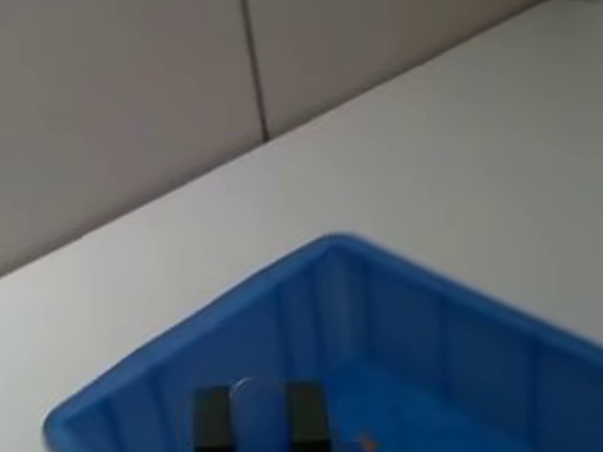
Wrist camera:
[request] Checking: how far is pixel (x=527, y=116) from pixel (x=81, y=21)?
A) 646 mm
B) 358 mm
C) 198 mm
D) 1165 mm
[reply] B
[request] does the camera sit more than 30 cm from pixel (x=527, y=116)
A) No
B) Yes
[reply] B
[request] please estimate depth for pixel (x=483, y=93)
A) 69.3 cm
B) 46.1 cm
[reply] A
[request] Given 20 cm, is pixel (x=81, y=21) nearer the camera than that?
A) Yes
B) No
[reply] B
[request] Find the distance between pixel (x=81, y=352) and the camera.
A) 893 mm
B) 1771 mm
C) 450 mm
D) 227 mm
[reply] C
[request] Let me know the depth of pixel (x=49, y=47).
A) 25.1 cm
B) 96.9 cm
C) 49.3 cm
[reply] C
